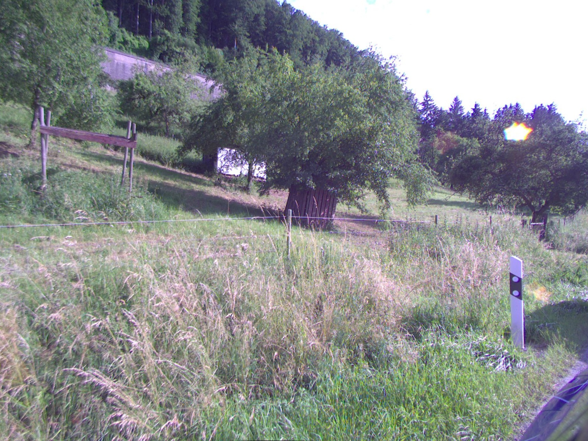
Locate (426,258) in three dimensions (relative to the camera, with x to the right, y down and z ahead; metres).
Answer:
(2.93, 0.82, 8.30)

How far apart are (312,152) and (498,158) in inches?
603

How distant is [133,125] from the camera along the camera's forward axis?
731cm

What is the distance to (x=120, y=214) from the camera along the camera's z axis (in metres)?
7.54

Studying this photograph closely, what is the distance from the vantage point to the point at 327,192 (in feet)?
42.4

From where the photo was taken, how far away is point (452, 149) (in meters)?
60.5

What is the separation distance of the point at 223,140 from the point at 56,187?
11589 millimetres

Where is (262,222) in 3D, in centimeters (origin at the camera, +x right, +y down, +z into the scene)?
(-97, 5, 1097)

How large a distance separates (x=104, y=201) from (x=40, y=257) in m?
2.67

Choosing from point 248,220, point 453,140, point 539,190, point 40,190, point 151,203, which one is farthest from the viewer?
point 453,140

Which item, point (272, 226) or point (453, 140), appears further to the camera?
point (453, 140)

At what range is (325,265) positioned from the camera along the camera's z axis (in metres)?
5.92

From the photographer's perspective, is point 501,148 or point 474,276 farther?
point 501,148

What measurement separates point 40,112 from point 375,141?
29.2 feet

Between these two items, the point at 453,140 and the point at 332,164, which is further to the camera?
the point at 453,140

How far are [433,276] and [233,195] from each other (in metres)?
11.2

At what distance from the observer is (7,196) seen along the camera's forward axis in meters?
6.46

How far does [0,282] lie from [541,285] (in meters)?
9.09

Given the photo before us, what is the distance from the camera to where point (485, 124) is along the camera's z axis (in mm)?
21833

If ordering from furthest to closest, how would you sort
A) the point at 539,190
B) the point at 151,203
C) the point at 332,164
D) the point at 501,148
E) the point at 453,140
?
the point at 453,140 → the point at 501,148 → the point at 539,190 → the point at 332,164 → the point at 151,203

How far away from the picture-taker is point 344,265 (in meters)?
5.82

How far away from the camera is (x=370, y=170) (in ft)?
40.7

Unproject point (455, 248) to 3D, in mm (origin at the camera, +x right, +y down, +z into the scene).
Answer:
(3615, 615, 8427)
